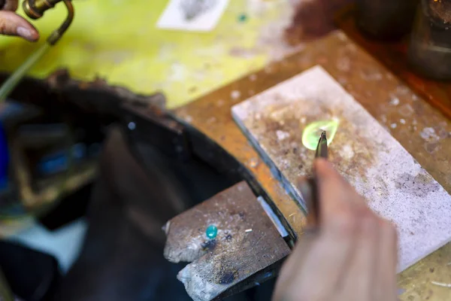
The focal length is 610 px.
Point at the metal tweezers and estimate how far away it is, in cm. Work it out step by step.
Position in the image: (313, 186)
Opposite edges: (309, 227), (322, 131)
Apparent size = sqrt((322 - 309)^2 + (227 - 131)^2) = 97 px
Real size ≈ 7.5 cm
Depth = focal length * real size / apparent size = 610 * 7.5 / 97 = 47.2 cm
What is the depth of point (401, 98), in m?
0.674
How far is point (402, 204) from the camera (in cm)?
57.6
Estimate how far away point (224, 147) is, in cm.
67.0
